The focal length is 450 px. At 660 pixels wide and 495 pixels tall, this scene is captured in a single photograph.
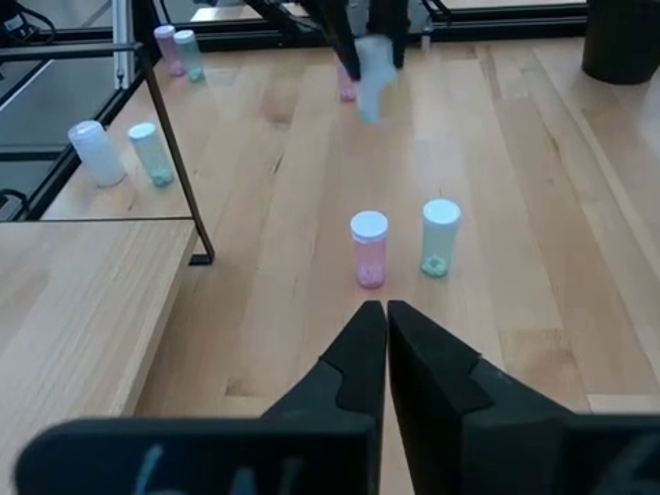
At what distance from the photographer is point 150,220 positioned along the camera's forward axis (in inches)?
14.32

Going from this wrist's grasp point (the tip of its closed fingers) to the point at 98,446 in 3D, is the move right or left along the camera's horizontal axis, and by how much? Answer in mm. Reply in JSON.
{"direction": "left", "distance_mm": 32}

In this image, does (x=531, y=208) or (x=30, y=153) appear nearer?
(x=531, y=208)

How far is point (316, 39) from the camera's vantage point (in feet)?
2.186

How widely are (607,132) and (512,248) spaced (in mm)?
214

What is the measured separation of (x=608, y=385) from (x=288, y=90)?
486 mm

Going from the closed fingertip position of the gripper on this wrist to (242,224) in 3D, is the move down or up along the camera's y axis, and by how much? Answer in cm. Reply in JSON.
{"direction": "up", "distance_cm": 4.0}

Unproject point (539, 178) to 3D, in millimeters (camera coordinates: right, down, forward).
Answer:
(204, -68, 427)

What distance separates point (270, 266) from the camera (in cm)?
38.1

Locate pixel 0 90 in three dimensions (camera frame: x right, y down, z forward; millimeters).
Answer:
(-481, -230, 661)

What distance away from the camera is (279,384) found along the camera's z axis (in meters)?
0.306

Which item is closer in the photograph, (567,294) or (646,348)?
(646,348)

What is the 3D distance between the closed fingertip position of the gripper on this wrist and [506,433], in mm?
60

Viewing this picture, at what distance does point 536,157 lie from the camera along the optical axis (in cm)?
44.9

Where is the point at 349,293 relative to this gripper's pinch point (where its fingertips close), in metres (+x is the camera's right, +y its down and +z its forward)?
(0.002, 0.018, 0.244)

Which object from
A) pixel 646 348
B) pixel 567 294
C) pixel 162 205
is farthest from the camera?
pixel 162 205

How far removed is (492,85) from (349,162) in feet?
0.759

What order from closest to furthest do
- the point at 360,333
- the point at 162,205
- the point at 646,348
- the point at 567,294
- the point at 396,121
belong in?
the point at 360,333, the point at 646,348, the point at 567,294, the point at 162,205, the point at 396,121

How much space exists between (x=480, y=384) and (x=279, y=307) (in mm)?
292

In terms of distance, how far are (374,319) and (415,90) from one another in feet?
1.705

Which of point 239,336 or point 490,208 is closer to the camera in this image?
point 239,336

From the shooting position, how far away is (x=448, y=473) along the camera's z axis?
0.065m

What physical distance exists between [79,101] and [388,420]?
595 mm

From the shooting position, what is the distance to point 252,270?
37.9cm

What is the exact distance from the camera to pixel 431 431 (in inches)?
2.85

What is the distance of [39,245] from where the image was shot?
13.99 inches

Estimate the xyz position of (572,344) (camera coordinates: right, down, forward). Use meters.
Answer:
(0.170, 0.068, 0.305)
